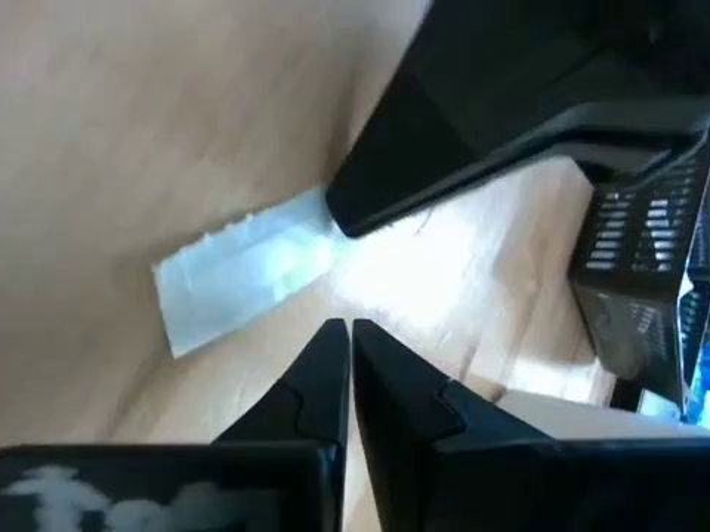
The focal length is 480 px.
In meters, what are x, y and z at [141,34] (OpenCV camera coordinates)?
(-0.037, -0.040, 0.079)

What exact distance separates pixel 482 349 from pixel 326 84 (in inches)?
5.30

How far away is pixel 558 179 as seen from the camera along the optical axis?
0.249 meters

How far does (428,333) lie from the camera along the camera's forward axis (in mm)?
170

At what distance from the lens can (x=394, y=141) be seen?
10.8 centimetres

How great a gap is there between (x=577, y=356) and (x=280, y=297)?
0.268 metres

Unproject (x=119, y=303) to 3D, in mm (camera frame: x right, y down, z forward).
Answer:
(-42, 7, 83)

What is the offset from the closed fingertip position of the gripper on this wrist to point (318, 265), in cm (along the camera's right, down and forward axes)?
(-1.1, -1.8, 1.2)

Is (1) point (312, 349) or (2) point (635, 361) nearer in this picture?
(1) point (312, 349)

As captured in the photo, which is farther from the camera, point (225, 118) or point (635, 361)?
point (635, 361)

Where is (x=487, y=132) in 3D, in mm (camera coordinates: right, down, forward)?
(26, -27, 98)

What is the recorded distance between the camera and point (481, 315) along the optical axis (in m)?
0.201

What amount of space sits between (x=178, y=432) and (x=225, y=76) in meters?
0.073

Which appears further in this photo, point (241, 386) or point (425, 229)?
point (425, 229)

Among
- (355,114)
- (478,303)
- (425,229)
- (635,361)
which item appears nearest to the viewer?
(355,114)

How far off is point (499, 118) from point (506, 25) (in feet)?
0.059

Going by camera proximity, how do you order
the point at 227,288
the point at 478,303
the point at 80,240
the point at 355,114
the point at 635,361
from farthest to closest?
the point at 635,361
the point at 478,303
the point at 355,114
the point at 227,288
the point at 80,240

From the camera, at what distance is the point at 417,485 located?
0.211 feet

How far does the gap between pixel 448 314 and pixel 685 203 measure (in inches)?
6.48

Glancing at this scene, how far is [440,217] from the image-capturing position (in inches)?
6.47

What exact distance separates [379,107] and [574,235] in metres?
0.212

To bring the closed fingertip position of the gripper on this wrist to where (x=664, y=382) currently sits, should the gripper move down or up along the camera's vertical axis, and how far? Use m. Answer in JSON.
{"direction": "down", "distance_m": 0.055}

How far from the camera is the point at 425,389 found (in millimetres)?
73

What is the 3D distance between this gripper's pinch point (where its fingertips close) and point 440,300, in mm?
69

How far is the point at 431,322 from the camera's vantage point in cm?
17.0

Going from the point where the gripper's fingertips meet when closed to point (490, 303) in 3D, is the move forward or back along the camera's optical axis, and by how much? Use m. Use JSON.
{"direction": "forward", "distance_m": 0.096}

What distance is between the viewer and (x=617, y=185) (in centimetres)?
17.3
